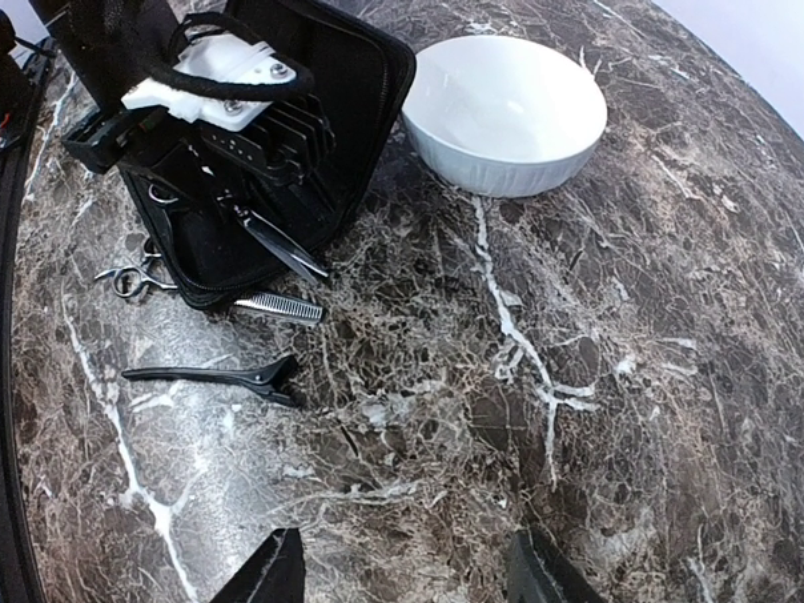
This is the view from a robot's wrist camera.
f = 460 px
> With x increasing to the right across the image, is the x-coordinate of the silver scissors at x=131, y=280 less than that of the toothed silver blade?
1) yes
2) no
1) yes
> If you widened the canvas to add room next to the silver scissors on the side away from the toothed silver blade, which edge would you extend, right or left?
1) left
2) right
1) left
